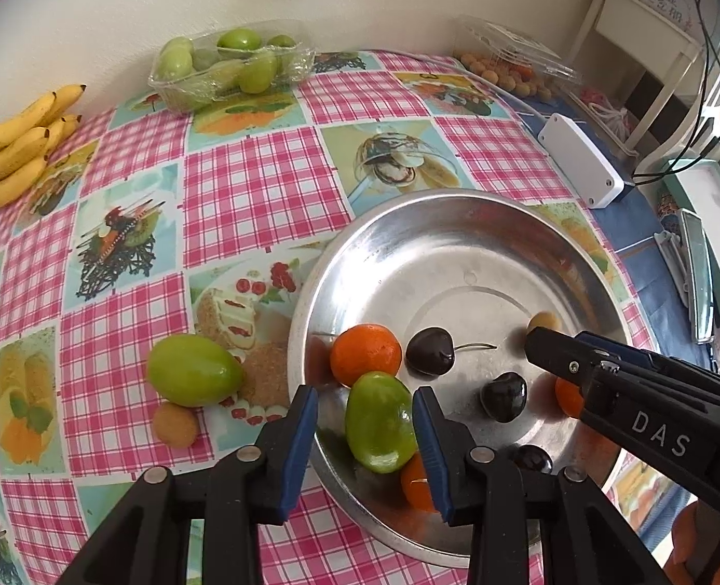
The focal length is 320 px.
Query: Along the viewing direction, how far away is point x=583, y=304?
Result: Somewhere near 205 millimetres.
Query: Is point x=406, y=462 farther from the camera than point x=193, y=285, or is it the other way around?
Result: Point x=193, y=285 is more distant.
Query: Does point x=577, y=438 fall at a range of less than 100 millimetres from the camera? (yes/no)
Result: No
